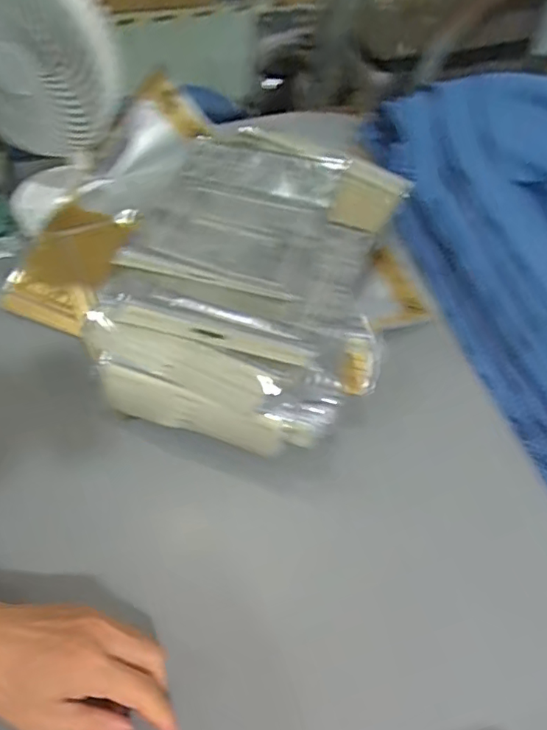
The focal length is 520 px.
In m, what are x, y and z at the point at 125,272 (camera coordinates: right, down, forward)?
(-0.138, -0.080, 0.487)

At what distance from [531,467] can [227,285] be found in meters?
0.33

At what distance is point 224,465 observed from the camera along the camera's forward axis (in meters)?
0.47

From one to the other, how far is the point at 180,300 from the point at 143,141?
0.29 meters

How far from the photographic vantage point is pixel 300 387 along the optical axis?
0.43 meters

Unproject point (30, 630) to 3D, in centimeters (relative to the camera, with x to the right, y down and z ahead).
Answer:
(-15.3, 16.7, 28.4)

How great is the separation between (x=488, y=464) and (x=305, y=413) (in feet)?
0.61

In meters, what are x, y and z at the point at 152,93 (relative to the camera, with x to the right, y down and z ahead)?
(-0.152, -0.314, 0.684)

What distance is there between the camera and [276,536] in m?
0.45

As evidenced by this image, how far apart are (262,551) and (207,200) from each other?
38.6 centimetres

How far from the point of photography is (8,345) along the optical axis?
0.53m

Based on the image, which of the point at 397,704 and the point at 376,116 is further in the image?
the point at 376,116

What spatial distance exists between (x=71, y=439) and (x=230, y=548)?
7.33 inches

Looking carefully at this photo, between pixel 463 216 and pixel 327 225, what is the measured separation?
17.5 cm

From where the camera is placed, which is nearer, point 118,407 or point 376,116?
point 118,407

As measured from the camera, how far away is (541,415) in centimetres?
51.8

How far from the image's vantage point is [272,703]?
367 millimetres

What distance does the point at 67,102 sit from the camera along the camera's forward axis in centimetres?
50.3

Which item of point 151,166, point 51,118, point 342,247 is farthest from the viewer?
point 151,166

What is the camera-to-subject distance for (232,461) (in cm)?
46.5

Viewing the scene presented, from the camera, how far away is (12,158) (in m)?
0.60

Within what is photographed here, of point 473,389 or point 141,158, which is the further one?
point 141,158

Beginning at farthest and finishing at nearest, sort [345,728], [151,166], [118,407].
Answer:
[151,166], [118,407], [345,728]
